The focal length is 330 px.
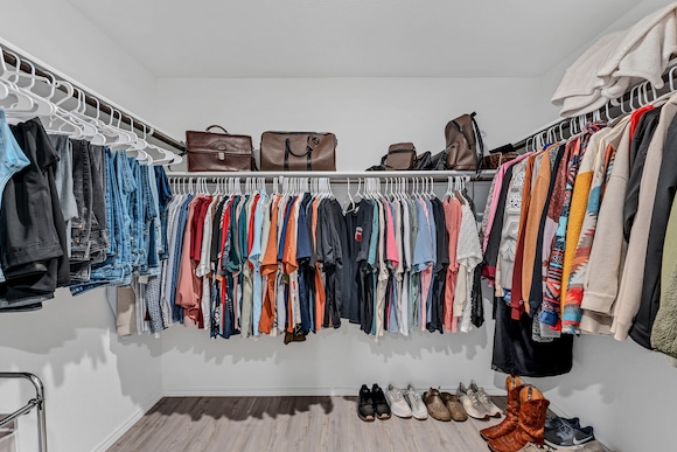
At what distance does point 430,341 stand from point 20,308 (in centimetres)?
235

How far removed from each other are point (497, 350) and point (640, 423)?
69cm

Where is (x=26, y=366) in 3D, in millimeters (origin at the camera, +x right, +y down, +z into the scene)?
(-1392, 625, 1439)

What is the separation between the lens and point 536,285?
1.41 metres

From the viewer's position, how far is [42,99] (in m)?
1.08

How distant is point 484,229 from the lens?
200cm

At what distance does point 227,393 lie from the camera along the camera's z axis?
2.50 m

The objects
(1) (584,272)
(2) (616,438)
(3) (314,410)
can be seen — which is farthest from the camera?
(3) (314,410)

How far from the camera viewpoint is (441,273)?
210 cm

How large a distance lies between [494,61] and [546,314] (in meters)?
1.84

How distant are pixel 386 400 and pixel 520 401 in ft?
2.86

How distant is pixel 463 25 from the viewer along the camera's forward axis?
192 centimetres

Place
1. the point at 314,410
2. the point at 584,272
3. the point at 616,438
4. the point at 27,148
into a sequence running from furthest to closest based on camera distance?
the point at 314,410, the point at 616,438, the point at 584,272, the point at 27,148

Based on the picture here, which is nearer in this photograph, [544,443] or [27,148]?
[27,148]

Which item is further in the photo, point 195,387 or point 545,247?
point 195,387

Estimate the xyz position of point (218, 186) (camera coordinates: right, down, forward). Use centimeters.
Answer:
(-84, -28, 227)

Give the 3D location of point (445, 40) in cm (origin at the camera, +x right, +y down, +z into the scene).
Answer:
(67, -117, 206)

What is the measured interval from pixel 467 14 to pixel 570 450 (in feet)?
8.07

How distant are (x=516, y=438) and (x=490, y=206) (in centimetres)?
137

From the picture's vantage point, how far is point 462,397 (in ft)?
7.65

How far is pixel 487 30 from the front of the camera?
1.98 meters

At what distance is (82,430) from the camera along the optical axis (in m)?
1.75
